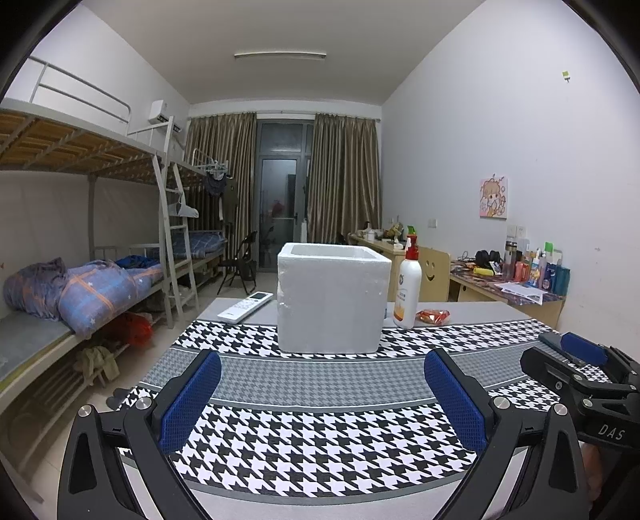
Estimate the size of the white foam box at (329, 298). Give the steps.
Actual size ≈ 17.0 cm
Edges: (277, 297), (386, 301)
Size in the image = √((386 − 277)² + (301 − 297)²) = 109 px
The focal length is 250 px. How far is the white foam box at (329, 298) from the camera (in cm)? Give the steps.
Distance = focal length × actual size ÷ size in the image = 250 × 17.0 ÷ 109 = 39.0 cm
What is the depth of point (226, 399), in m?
0.268
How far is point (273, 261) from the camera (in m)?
4.189
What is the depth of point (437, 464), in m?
0.175
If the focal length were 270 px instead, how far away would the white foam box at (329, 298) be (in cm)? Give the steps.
Distance = focal length × actual size ÷ size in the image = 270 × 17.0 ÷ 109 = 42.1 cm
